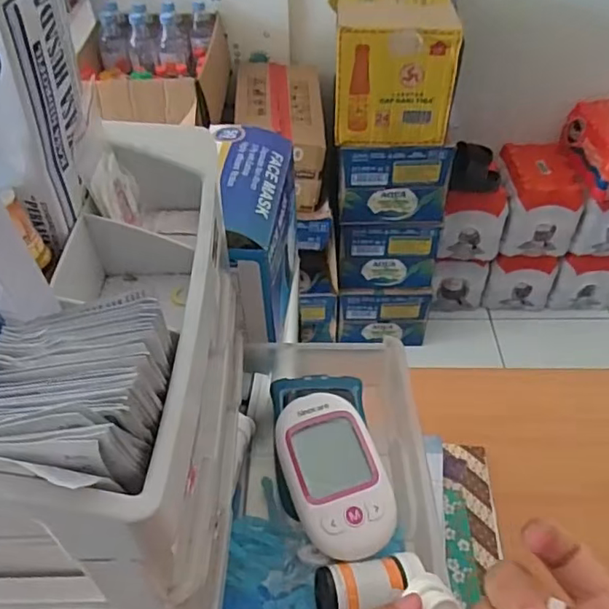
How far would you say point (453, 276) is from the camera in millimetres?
1774

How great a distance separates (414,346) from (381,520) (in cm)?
150.2

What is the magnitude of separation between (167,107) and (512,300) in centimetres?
119.5

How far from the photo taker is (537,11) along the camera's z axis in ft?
7.072

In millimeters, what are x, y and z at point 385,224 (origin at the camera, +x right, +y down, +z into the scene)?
(212, -208, 1488)

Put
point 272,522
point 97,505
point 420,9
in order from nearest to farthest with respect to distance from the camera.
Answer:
point 97,505 < point 272,522 < point 420,9

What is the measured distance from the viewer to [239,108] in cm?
142.4

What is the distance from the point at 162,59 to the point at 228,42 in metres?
0.219

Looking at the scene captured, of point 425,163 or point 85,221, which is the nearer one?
point 85,221

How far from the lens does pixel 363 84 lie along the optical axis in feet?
4.125

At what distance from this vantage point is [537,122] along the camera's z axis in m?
2.077

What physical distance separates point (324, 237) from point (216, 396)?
122.2 cm

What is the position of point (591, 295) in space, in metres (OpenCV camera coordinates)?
(0.909, -0.029, 1.809)

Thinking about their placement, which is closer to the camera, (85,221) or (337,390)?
(85,221)

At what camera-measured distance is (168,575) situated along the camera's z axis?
0.222 meters

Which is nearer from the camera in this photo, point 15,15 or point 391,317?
point 15,15

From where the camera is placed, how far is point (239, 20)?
5.156ft

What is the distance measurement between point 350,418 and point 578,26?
2.299 m

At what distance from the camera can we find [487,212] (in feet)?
5.213

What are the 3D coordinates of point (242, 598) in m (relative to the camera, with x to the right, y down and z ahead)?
(-0.034, 0.162, 0.314)

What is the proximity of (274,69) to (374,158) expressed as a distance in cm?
44.3

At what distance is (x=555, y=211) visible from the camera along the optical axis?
160.3 centimetres

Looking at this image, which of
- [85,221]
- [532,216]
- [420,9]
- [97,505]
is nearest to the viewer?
[97,505]
